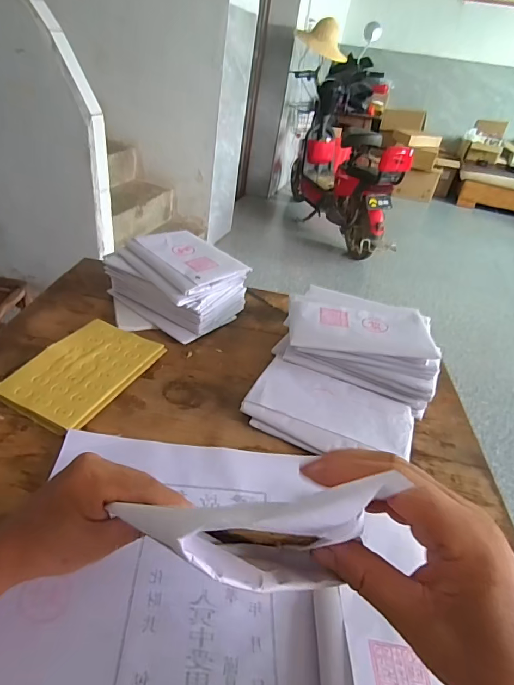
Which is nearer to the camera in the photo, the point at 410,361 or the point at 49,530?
the point at 49,530

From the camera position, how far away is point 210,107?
2.03 m

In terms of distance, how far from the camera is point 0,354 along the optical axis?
550 mm

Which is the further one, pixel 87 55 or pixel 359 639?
pixel 87 55

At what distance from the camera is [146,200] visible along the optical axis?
6.893 feet

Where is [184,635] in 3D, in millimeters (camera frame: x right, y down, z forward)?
(-58, 231, 326)

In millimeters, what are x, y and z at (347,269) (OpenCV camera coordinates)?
(558, -466, 2562)

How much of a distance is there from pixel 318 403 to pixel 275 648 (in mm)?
274

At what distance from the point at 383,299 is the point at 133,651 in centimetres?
217.3

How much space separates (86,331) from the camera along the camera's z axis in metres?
0.60

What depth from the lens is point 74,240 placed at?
1552mm

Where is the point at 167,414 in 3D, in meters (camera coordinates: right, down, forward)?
(-0.115, 0.091, 0.516)

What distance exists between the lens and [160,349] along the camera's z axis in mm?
587

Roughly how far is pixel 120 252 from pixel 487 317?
2.25 metres

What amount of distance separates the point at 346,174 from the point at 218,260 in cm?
212.5

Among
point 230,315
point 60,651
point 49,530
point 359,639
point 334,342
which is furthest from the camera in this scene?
point 230,315

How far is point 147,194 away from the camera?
6.825ft

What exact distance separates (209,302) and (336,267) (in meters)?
2.07

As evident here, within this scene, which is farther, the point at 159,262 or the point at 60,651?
the point at 159,262

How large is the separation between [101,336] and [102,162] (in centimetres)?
99.0

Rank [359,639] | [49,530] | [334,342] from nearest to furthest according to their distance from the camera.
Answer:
[49,530], [359,639], [334,342]

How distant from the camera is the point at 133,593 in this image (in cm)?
34.2

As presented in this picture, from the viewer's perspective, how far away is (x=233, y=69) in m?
2.00
